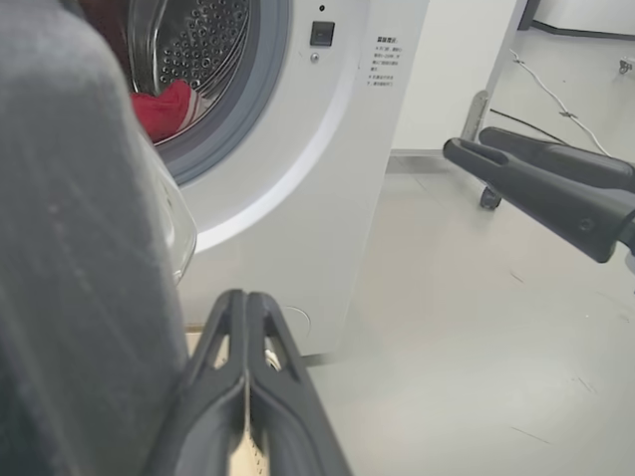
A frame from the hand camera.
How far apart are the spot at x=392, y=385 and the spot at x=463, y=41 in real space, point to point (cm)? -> Straight line: 74.5 cm.
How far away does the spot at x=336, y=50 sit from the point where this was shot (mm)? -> Somewhere near 448 mm.
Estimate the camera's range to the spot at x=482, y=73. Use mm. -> 1144 mm, roughly.
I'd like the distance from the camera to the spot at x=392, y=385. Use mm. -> The spot at x=392, y=385 sits about 767 mm away.
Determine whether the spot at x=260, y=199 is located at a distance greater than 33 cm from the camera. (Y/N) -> Y
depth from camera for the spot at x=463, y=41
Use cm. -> Around 108.3 cm.
